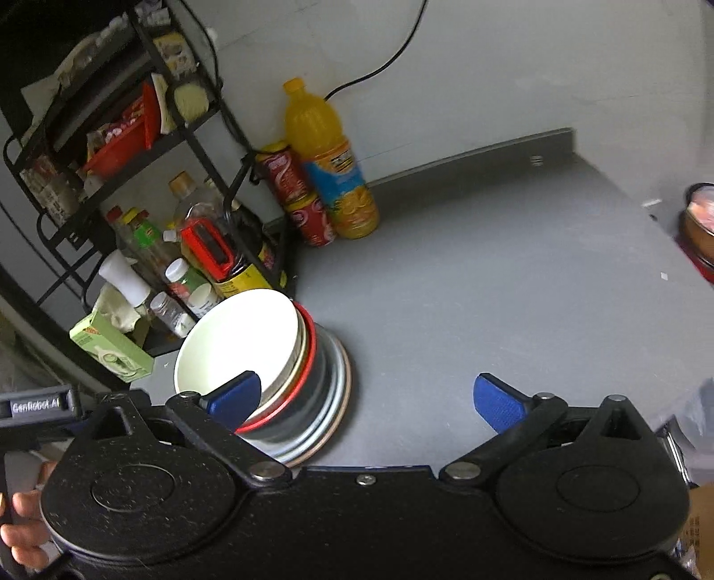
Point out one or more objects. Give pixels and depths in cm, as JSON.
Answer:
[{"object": "orange juice bottle", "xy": [330, 165], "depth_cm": 46.2}]

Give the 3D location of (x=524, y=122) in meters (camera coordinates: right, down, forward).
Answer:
(0.291, -0.314, 0.491)

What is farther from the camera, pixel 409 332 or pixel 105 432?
pixel 409 332

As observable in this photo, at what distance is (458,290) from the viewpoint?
0.41m

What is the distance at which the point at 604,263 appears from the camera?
1.101ft

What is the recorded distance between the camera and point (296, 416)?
0.30 metres

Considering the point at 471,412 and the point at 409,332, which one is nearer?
the point at 471,412

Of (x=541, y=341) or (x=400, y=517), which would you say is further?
(x=541, y=341)

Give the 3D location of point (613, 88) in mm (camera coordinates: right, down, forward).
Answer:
(492, -408, 413)

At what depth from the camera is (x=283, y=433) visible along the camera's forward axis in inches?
12.22

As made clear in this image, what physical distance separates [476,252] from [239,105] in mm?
439

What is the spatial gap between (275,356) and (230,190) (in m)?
0.24

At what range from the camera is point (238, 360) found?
0.32 meters

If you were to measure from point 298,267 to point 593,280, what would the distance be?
460 millimetres

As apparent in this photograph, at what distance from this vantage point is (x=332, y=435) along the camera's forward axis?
34.2cm

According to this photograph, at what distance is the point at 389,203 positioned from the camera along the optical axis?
58.7 centimetres

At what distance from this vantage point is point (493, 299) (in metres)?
0.38

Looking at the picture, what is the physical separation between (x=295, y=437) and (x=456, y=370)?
18.2cm
